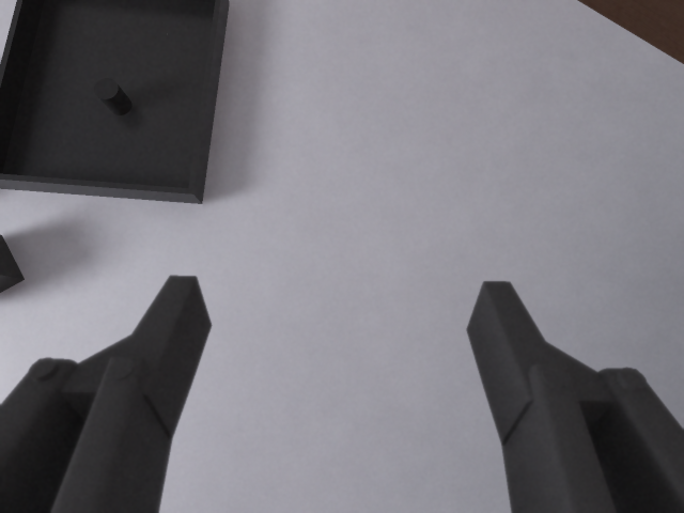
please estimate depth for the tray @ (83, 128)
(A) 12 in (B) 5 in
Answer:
A
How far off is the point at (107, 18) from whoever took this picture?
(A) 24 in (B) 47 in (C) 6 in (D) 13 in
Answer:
D
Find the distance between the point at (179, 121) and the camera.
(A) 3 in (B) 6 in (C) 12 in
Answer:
C
